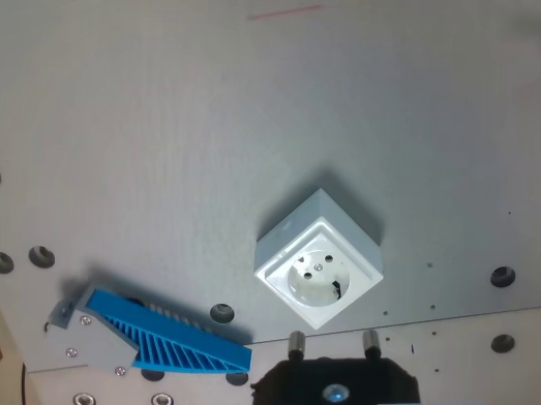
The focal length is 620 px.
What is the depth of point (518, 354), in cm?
49.7
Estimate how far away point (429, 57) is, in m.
0.387
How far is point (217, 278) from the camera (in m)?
0.458
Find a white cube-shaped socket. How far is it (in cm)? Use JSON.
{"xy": [318, 260], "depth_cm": 41.3}
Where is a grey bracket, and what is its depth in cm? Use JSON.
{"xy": [82, 338], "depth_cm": 43.7}
